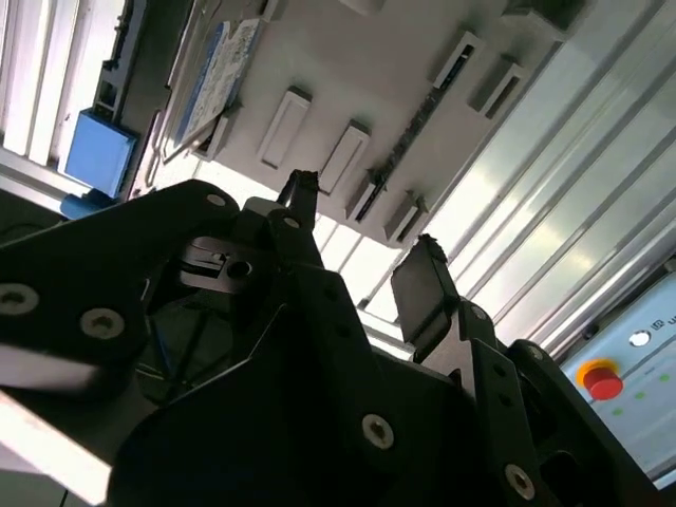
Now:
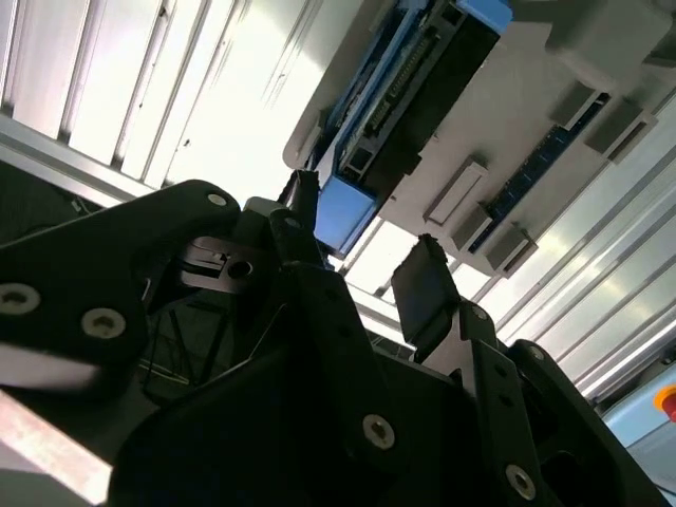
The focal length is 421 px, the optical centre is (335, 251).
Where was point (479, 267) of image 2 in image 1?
[376, 238]
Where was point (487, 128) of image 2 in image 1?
[363, 90]
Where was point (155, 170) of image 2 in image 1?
[38, 145]
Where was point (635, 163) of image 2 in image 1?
[528, 125]
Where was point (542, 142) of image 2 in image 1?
[422, 104]
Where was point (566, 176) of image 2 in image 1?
[455, 140]
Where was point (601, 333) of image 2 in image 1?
[521, 308]
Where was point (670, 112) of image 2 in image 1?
[555, 70]
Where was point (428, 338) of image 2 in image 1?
on the gripper
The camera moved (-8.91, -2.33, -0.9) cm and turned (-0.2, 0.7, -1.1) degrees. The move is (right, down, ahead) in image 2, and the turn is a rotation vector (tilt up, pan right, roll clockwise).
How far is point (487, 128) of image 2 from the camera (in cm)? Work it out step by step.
Match in image 1: (363, 90)
Lens distortion: small
Corrected for the turn = (363, 90) rotated by (0.2, -0.7, 1.1) degrees = (361, 89)
Parallax in x = 361 - 487 = -126 px
Pixels from centre = 361 - 335 = 26 px
Depth = (focal length × move right - pixels from centre × move ahead) / parallax = (421 × (-8.91) - 26 × (-0.9)) / (-126) = (-3751.11 - (-23.4)) / (-126) = -3727.71 / (-126) = 29.6 cm
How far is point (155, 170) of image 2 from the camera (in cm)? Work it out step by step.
Match in image 1: (38, 145)
Lens distortion: small
Corrected for the turn = (38, 145) rotated by (0.2, -0.7, 1.1) degrees = (32, 137)
Parallax in x = 32 - 155 = -123 px
Pixels from centre = 32 - 335 = -303 px
Depth = (focal length × move right - pixels from centre × move ahead) / parallax = (421 × (-8.91) - (-303) × (-0.9)) / (-123) = (-3751.11 - 272.7) / (-123) = -4023.81 / (-123) = 32.7 cm
